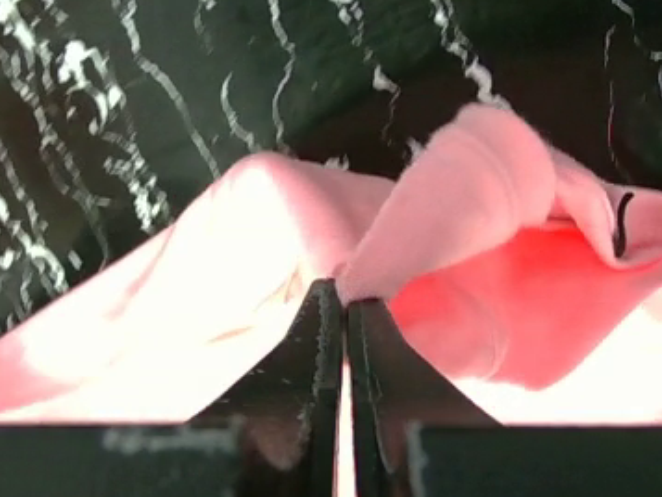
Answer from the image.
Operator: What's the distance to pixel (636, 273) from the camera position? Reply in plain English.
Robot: Relative to the camera, pixel (636, 273) sits at a depth of 9.4 in.
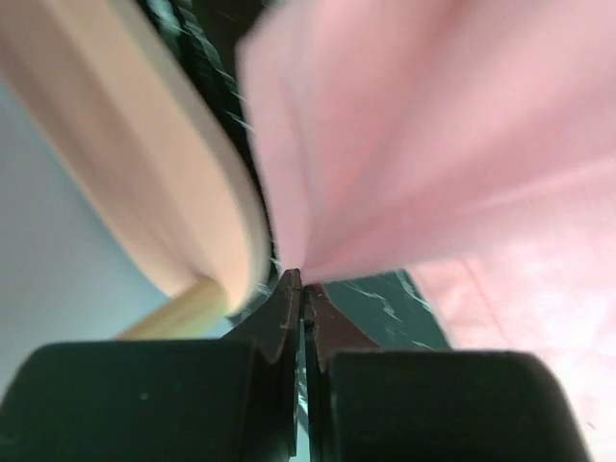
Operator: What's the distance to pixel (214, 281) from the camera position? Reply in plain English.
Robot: Relative to the camera, pixel (214, 281) sits at a depth of 9.8 in.
